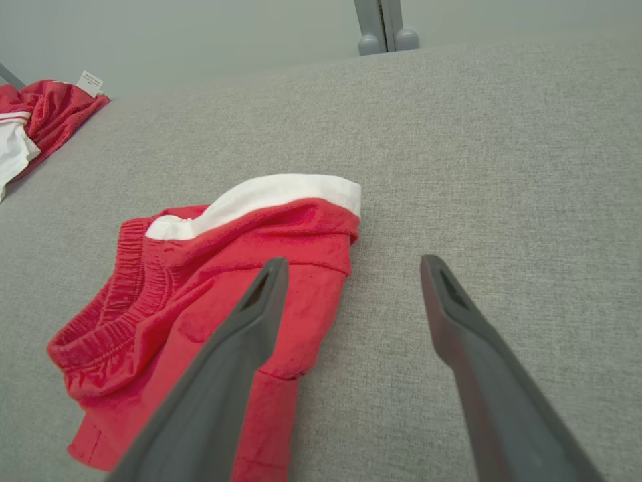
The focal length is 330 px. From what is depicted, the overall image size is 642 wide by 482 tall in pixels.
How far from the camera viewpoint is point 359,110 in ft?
0.921

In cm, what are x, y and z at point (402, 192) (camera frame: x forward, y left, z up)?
(22.1, -5.6, 3.3)

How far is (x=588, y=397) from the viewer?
138mm

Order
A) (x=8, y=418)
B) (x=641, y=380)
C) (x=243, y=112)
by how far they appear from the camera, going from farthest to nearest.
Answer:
(x=243, y=112) → (x=8, y=418) → (x=641, y=380)

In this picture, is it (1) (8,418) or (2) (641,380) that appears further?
(1) (8,418)

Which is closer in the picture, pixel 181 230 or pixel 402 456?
pixel 402 456

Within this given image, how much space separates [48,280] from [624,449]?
1.344 feet

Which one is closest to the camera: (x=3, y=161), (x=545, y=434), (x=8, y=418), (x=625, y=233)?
(x=545, y=434)

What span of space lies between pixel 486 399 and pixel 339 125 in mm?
249

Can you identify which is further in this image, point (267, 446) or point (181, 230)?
point (181, 230)

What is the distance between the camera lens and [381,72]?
306 millimetres

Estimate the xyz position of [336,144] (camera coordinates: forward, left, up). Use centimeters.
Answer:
(26.4, -1.3, 7.7)

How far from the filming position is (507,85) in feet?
0.810

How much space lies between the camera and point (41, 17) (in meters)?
0.725

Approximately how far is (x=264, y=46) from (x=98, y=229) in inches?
20.65

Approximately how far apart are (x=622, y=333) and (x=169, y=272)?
24.0 cm

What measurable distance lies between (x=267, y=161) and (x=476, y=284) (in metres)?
0.189

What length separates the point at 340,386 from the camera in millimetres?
176

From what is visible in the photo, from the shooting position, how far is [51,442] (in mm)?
225

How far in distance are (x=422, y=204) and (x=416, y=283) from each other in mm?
55

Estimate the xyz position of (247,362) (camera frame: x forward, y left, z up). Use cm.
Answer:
(7.8, 1.7, -2.8)

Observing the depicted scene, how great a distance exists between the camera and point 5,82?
904 mm

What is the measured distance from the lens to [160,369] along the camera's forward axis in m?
0.165
